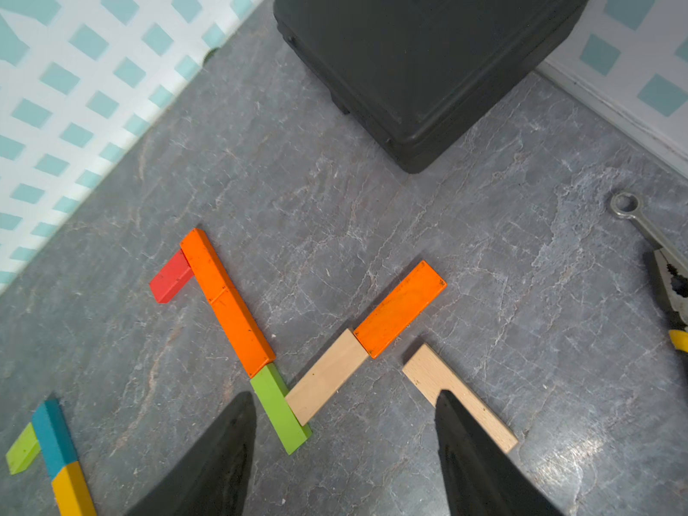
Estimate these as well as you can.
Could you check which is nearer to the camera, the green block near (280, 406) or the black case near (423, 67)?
The black case.
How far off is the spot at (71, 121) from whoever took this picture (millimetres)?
421 millimetres.
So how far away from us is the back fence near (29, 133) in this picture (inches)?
15.9 inches.
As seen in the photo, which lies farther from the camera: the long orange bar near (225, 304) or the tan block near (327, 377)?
The long orange bar.
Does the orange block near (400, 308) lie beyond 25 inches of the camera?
Nope.
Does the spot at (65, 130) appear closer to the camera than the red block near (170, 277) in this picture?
Nope.
